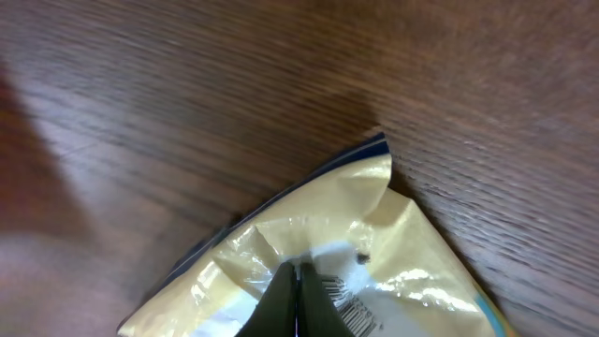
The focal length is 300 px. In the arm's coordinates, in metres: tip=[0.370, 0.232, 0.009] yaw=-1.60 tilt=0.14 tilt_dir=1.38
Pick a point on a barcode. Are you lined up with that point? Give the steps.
Barcode: pixel (357, 315)
Spot straight below the gripper: (302, 246)
Offset right in the image ≈ 0.020 m
Offset up in the image ≈ -0.016 m
Image right, in the arm's axes = (cos(yaw), sin(yaw)) = (cos(-1.60), sin(-1.60)) = (-0.029, -1.000)
Image up, in the arm's axes = (-sin(yaw), cos(yaw)) = (1.000, -0.029)
Move = offset right × image right + offset up × image up = 0.020 × (-0.029, -1.000) + (-0.016) × (1.000, -0.029) = (-0.017, -0.020) m
Goal = tip + move = (0.370, 0.232) + (-0.017, -0.020) = (0.353, 0.212) m
Length of the move = √((-0.017)² + (-0.020)²) = 0.026 m
Lined up (within 0.02 m)? 0.026 ≥ 0.02, so no
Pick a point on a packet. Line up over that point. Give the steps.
Packet: pixel (338, 223)
Spot straight below the gripper: (302, 246)
Offset right in the image ≈ 0.011 m
Offset up in the image ≈ 0.018 m
Image right, in the arm's axes = (cos(yaw), sin(yaw)) = (cos(-1.60), sin(-1.60)) = (-0.029, -1.000)
Image up, in the arm's axes = (-sin(yaw), cos(yaw)) = (1.000, -0.029)
Move = offset right × image right + offset up × image up = 0.011 × (-0.029, -1.000) + 0.018 × (1.000, -0.029) = (0.018, -0.012) m
Goal = tip + move = (0.370, 0.232) + (0.018, -0.012) = (0.388, 0.220) m
Length of the move = √(0.018² + (-0.012)²) = 0.022 m
Already lined up (within 0.02 m)? 0.022 ≥ 0.02, so no
